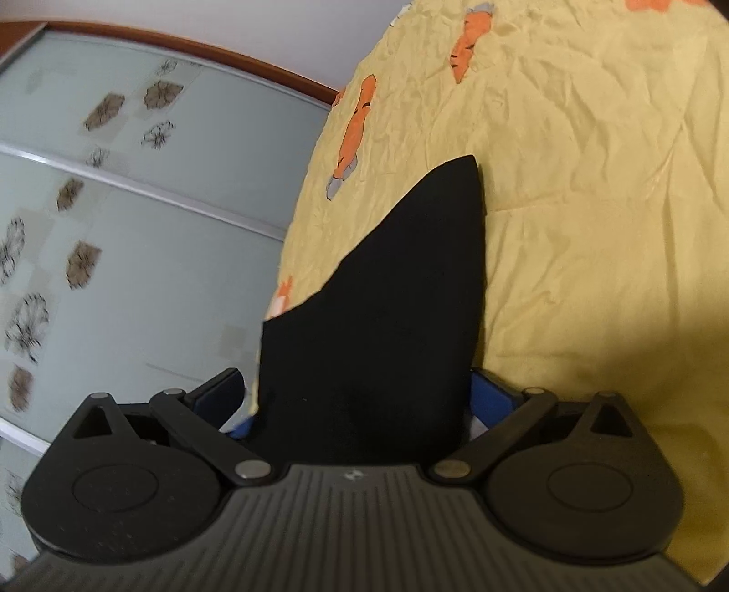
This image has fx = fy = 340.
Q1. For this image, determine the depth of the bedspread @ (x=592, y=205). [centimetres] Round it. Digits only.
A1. 11

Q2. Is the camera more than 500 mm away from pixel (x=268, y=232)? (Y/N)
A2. Y

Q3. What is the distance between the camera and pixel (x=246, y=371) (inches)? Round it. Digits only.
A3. 32

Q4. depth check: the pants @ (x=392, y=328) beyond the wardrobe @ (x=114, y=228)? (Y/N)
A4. N

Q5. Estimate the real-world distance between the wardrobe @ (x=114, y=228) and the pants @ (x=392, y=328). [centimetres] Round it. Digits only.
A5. 93

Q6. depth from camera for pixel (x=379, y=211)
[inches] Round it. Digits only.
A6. 11

